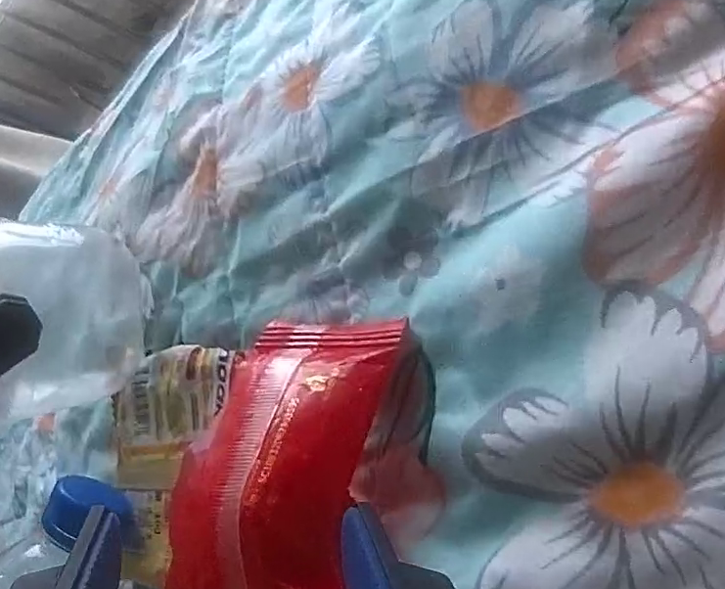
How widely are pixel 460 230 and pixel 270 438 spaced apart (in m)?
0.065

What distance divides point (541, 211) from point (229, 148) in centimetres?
12.9

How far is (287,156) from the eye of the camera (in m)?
0.189

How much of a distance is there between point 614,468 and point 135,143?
0.895 feet

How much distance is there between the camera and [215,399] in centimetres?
17.3

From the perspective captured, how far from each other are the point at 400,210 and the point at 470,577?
3.51 inches

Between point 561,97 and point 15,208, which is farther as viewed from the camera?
point 15,208

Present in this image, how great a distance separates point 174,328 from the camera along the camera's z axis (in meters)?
0.216

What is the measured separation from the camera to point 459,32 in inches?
5.98

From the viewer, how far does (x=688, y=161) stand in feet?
0.339

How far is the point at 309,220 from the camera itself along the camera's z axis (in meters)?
0.177

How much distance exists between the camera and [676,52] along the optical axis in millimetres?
109

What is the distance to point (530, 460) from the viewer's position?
116mm

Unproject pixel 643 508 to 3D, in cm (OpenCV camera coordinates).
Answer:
(5.3, 3.6, 9.7)

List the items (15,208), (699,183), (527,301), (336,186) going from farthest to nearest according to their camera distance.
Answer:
1. (15,208)
2. (336,186)
3. (527,301)
4. (699,183)

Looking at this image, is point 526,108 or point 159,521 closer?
point 526,108

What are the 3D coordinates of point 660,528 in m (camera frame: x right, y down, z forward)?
(0.055, 0.038, 0.093)

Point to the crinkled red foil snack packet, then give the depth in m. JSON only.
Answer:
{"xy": [275, 497], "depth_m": 0.123}
